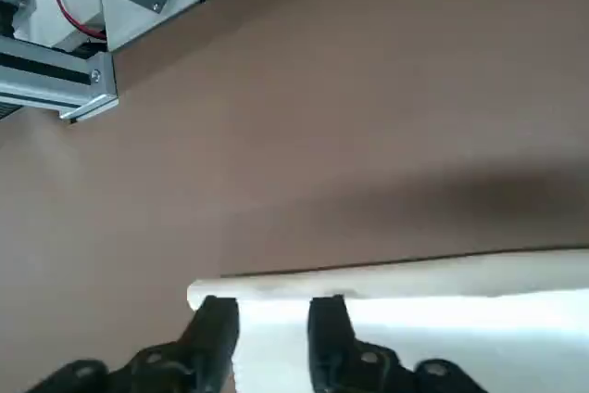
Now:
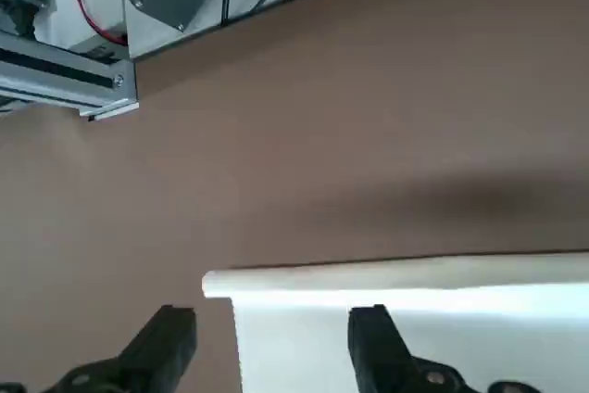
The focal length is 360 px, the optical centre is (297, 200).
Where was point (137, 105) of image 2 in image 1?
[117, 101]
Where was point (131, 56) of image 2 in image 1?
[110, 48]
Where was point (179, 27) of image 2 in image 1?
[154, 7]
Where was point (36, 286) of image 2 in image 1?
[26, 304]
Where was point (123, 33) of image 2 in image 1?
[102, 27]
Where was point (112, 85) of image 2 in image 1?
[89, 81]
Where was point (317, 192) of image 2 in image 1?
[312, 183]
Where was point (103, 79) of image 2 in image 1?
[80, 75]
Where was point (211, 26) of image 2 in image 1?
[190, 4]
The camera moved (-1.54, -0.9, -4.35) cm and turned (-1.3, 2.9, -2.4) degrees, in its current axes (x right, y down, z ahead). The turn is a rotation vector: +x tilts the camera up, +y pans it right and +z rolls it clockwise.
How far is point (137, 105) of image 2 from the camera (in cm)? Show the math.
Match in image 1: (117, 101)
Lens distortion: small
Corrected for the turn = (117, 101) rotated by (1.3, -2.9, 2.4) degrees = (97, 81)
Shift in x = 97 - 137 = -40 px
Pixels from centre = 97 - 297 = -200 px
Depth = (focal length * move right - pixels from centre * move ahead) / shift = (360 * (-1.54) - (-200) * (-4.35)) / (-40) = (-554.4 - 870) / (-40) = -1424.4 / (-40) = 35.6 cm
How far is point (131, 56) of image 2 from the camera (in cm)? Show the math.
Match in image 1: (110, 48)
Lens distortion: small
Corrected for the turn = (110, 48) rotated by (1.3, -2.9, 2.4) degrees = (91, 25)
Shift in x = 91 - 131 = -40 px
Pixels from centre = 91 - 297 = -206 px
Depth = (focal length * move right - pixels from centre * move ahead) / shift = (360 * (-1.54) - (-206) * (-4.35)) / (-40) = (-554.4 - 896.1) / (-40) = -1450.5 / (-40) = 36.3 cm
